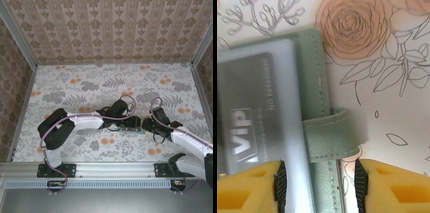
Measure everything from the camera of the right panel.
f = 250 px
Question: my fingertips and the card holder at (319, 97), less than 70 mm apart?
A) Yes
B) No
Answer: A

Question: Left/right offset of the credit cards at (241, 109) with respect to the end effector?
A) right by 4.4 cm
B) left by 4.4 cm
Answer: B

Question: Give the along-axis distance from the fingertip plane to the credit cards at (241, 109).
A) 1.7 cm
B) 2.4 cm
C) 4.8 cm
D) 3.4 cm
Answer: C

